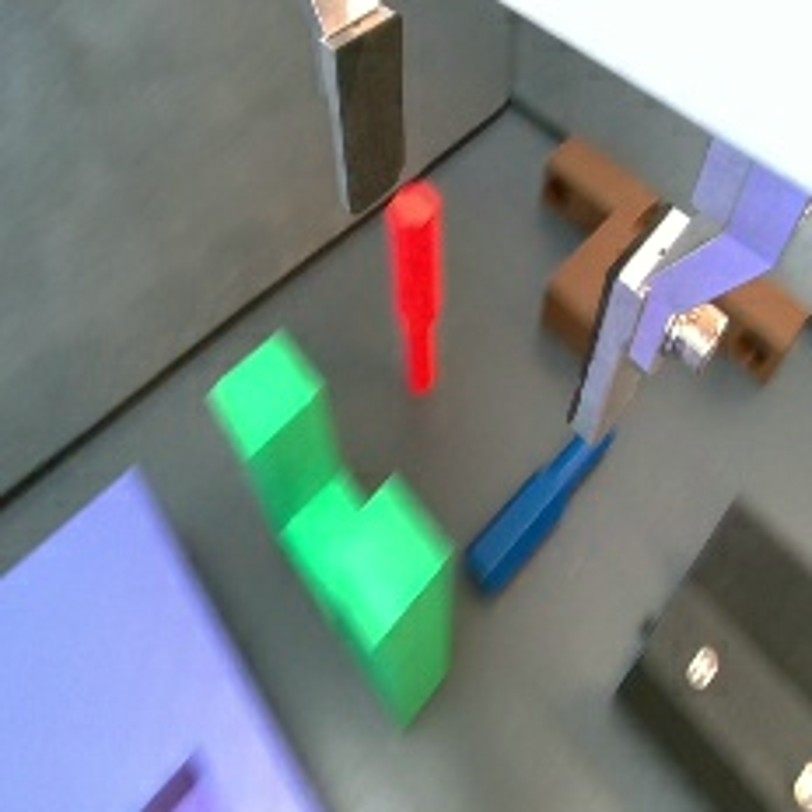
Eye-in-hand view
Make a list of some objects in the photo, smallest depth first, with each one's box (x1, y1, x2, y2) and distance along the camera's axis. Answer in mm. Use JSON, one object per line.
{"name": "green plastic block", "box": [284, 476, 455, 724], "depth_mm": 174}
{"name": "green plastic block", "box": [206, 332, 343, 532], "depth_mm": 205}
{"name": "red plastic peg", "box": [385, 182, 444, 396], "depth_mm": 252}
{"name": "brown plastic block", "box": [718, 276, 812, 382], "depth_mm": 316}
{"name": "brown plastic block", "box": [542, 136, 662, 234], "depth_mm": 371}

